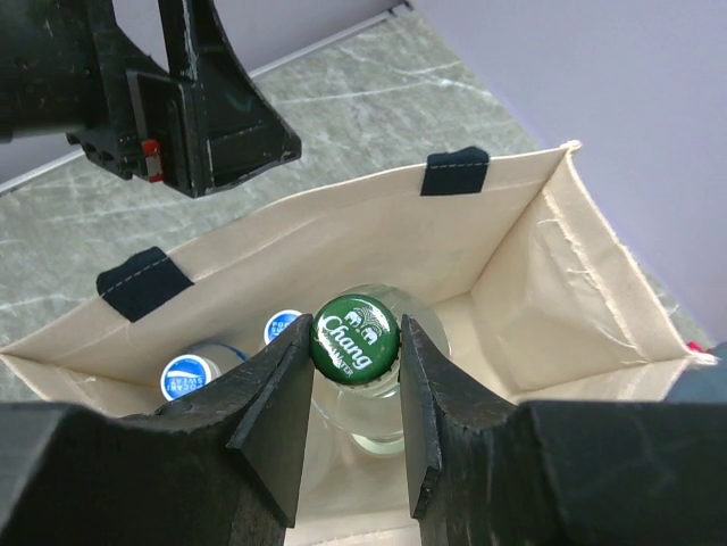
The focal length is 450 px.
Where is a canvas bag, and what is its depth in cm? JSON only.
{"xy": [549, 309], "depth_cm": 31.3}
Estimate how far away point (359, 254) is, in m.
0.331
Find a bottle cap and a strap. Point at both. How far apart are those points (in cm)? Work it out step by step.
Bottle cap: at (187, 372), depth ≈ 26.1 cm
Strap: at (138, 287), depth ≈ 23.1 cm
Gap in the image plane ≈ 5.3 cm
Depth gap = 26.1 - 23.1 = 3.0 cm
Distance = sqrt(gap in the image plane^2 + depth gap^2) = sqrt(5.3^2 + 3.0^2) = 6.1 cm
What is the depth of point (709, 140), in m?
0.402
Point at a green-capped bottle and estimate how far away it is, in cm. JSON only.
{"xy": [354, 334], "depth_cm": 12.8}
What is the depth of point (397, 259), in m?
0.358
